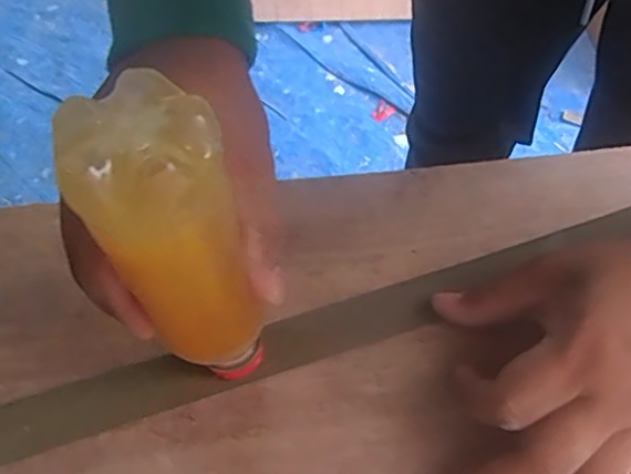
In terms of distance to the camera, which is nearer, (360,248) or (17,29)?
(360,248)

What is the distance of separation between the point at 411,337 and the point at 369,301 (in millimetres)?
30

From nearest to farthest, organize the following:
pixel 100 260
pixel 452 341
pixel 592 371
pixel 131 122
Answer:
pixel 131 122 < pixel 100 260 < pixel 592 371 < pixel 452 341

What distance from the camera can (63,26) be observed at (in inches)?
57.54

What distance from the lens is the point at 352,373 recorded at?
322mm

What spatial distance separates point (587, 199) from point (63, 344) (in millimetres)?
315

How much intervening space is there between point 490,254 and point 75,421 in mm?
238

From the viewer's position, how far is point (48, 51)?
55.79 inches

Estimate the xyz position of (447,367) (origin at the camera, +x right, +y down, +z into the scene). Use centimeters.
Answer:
(6.8, 6.7, 32.0)

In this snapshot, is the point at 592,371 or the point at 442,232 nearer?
the point at 592,371

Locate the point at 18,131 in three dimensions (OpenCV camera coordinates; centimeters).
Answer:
(-60.1, -21.4, 125.8)

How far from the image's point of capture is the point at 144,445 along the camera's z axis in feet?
0.993

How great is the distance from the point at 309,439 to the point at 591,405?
12.9 centimetres

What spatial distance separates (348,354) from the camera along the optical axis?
1.072 ft

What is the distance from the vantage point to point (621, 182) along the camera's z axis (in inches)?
15.27

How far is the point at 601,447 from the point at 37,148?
1.208 meters

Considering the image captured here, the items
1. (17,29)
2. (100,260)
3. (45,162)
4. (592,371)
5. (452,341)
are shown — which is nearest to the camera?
(100,260)

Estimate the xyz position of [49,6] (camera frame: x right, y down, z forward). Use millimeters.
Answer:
(-635, -550, 1482)

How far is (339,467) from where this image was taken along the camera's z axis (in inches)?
11.65

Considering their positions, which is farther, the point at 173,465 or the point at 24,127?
the point at 24,127

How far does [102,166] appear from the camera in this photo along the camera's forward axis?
0.176 metres

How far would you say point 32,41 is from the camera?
1436 millimetres

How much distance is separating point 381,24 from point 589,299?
1.252 metres
